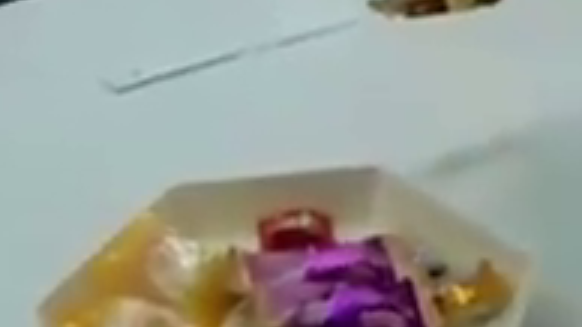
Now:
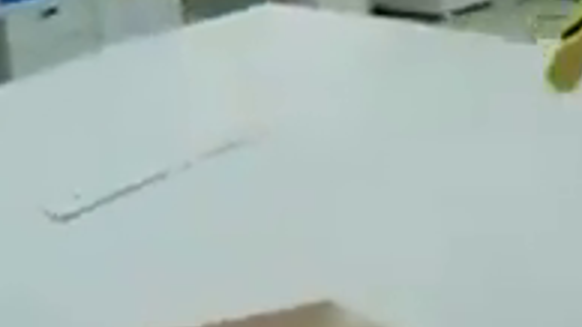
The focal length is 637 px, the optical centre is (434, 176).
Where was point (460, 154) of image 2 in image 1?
[537, 61]
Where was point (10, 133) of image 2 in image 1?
[83, 19]
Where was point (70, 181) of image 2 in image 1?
[134, 59]
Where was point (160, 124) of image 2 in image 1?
[234, 16]
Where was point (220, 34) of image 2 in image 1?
out of view
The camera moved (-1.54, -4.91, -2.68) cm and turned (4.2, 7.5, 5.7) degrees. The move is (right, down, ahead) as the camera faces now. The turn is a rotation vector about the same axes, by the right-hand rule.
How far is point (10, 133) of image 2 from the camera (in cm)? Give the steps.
Same point in image 1: (83, 19)
Lens distortion: too large to triangulate
Depth by eye ≈ 73.1 cm
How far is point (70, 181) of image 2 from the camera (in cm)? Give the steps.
Same point in image 1: (134, 59)
Lens distortion: too large to triangulate
Depth by eye ≈ 59.4 cm
